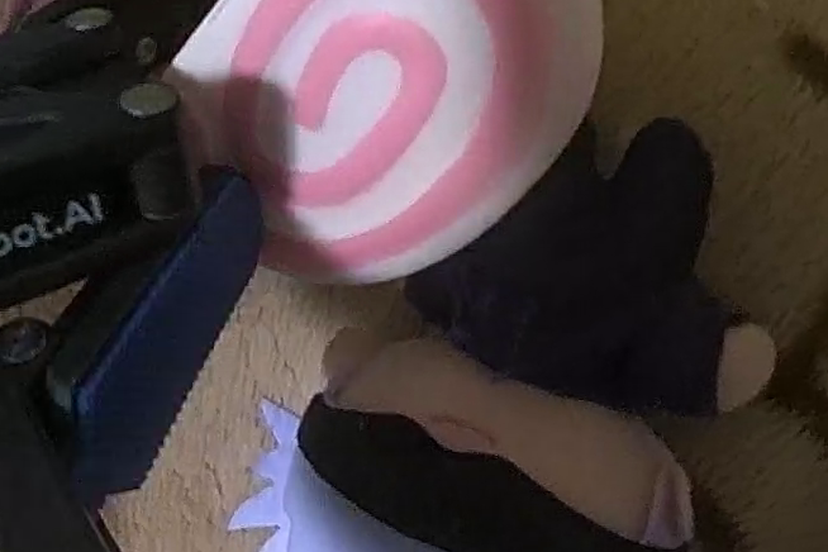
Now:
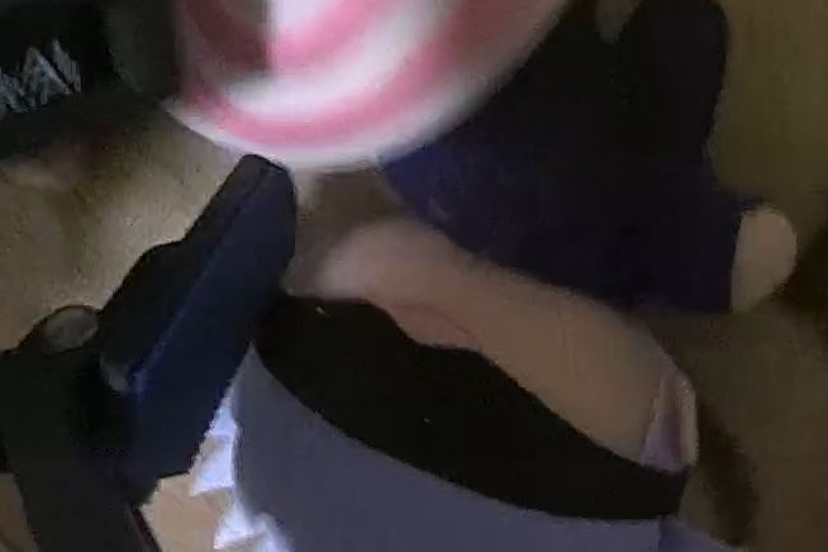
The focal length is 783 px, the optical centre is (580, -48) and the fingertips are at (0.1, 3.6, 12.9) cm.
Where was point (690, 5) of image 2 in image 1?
[679, 143]
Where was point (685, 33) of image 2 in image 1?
[675, 168]
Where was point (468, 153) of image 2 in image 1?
[485, 278]
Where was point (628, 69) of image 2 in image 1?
[623, 202]
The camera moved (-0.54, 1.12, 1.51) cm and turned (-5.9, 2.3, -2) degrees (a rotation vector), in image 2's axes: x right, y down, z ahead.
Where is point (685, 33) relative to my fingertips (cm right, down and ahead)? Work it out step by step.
In image 1: (675, 168)
Lens distortion: too large to triangulate
Depth by eye ≈ 11.0 cm
Right of the camera = (x - centre x) * depth / focal length = (685 - 580) * 11.0 / 783 = 1.5 cm
Down from the camera = (y - centre y) * depth / focal length = (33 - (-48)) * 11.0 / 783 = 1.1 cm
Offset = (right, down, depth) - fingertips = (1.5, 1.1, 11.0) - (0.1, 3.6, 12.9) = (1.4, -2.5, -1.9) cm
Between the fingers? no
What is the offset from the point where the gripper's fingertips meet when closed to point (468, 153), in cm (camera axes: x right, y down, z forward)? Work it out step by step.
In image 1: (485, 278)
Lens distortion: too large to triangulate
Depth by eye ≈ 10.0 cm
Right of the camera = (x - centre x) * depth / focal length = (468 - 580) * 10.0 / 783 = -1.4 cm
Down from the camera = (y - centre y) * depth / focal length = (153 - (-48)) * 10.0 / 783 = 2.6 cm
Offset = (right, down, depth) - fingertips = (-1.4, 2.6, 10.0) - (0.1, 3.6, 12.9) = (-1.5, -1.0, -2.9) cm
Between the fingers? maybe
